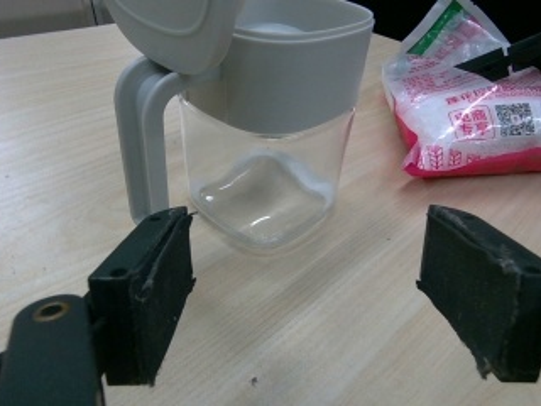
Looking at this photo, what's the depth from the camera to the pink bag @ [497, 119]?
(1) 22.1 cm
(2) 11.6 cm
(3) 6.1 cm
(1)
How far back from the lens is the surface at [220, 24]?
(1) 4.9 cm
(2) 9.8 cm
(2)
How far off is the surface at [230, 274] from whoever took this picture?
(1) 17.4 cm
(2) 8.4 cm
(1)
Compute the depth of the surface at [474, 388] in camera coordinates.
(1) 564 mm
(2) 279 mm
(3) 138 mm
(3)
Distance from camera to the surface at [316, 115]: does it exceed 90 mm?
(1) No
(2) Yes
(2)
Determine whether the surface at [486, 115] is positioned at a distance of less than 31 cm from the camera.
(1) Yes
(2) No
(1)
